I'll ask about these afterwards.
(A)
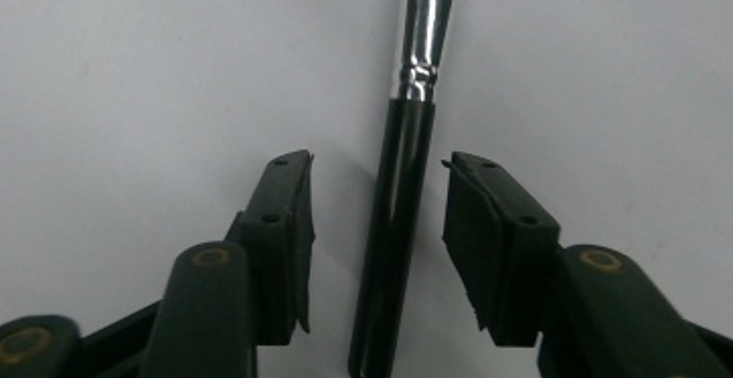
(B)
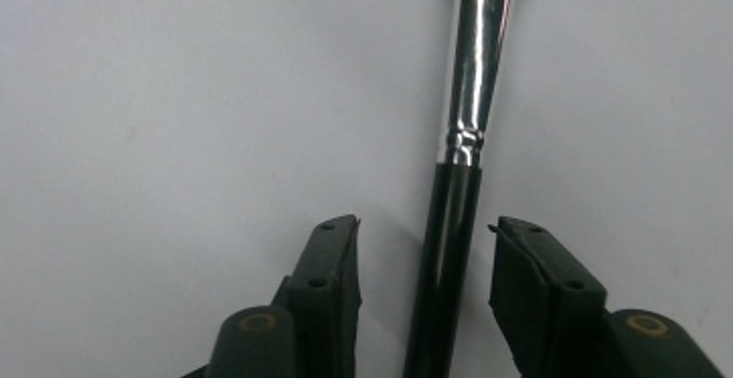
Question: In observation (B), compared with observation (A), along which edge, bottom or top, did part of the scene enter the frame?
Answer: top

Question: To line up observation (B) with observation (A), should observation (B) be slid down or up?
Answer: up

